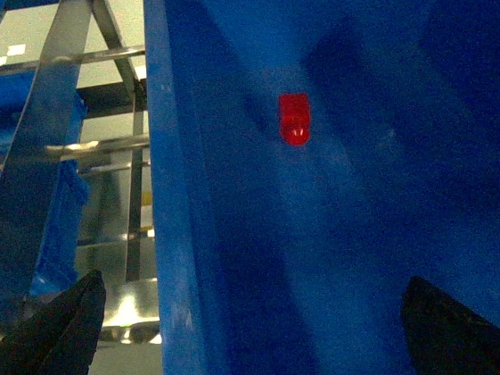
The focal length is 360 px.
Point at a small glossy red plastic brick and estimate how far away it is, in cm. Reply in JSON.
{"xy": [294, 119], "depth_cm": 39.1}
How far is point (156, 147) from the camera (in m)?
0.198
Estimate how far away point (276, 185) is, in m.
0.381
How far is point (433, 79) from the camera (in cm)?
44.7
